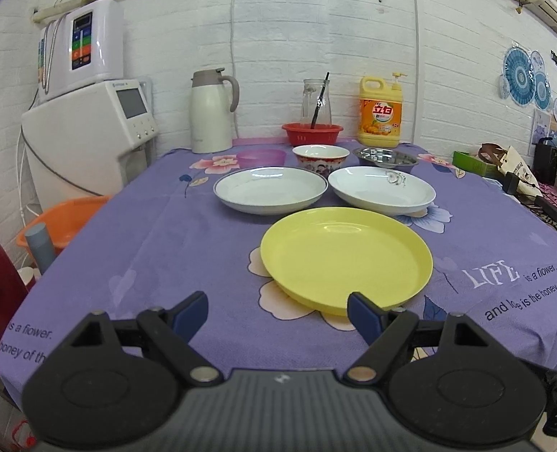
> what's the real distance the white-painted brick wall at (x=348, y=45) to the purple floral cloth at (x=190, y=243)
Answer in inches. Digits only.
32.9
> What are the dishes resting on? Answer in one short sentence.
They are on a table covered with a purple floral cloth.
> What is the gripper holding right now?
Nothing
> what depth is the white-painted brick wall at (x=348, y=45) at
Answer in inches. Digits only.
29.1
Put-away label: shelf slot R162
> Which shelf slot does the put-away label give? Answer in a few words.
R162
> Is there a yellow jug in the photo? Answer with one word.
Yes
